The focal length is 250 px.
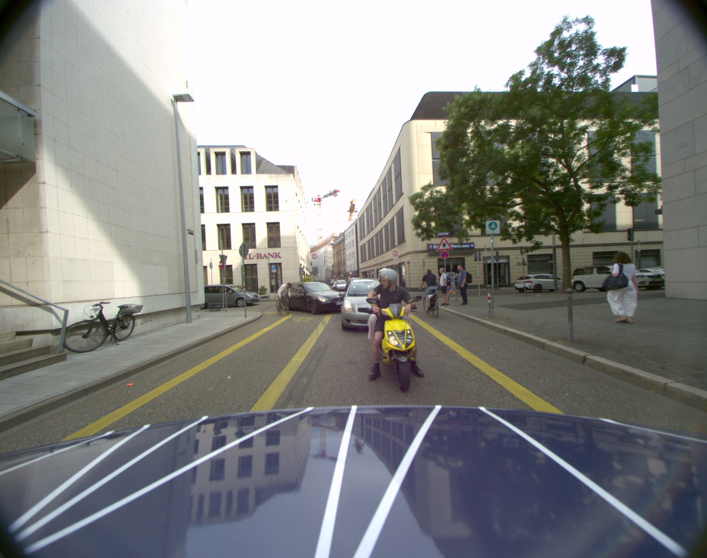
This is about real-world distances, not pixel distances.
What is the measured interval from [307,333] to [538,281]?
1931cm

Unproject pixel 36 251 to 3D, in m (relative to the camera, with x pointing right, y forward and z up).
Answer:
(-6.51, 5.07, 0.62)

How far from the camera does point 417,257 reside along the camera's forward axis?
85.0 ft

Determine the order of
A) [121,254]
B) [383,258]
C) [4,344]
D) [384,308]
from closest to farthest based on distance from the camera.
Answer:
[384,308] → [4,344] → [121,254] → [383,258]

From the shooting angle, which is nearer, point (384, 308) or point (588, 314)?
point (384, 308)

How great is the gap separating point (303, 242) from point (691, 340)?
31.5m

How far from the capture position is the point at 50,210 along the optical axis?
5.24 m

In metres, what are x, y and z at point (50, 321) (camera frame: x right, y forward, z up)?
(-6.29, 5.12, -0.82)

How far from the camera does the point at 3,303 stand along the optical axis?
5056 millimetres

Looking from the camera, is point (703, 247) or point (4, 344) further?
point (703, 247)

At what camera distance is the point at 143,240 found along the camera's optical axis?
25.5ft

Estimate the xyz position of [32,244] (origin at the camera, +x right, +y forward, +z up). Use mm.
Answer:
(-6581, 5059, 752)

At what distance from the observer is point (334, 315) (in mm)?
11160

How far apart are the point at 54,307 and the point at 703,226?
17.7m

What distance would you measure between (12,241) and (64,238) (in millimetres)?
709

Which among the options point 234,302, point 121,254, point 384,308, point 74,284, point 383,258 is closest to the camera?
point 384,308

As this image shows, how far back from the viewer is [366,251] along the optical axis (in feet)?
192

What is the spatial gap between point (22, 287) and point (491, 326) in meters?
11.2

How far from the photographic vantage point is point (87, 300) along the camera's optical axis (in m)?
5.93

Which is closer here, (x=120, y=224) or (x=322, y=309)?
(x=120, y=224)

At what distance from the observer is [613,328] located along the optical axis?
19.8 ft

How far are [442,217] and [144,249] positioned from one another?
14777 millimetres

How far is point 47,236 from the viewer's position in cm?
516
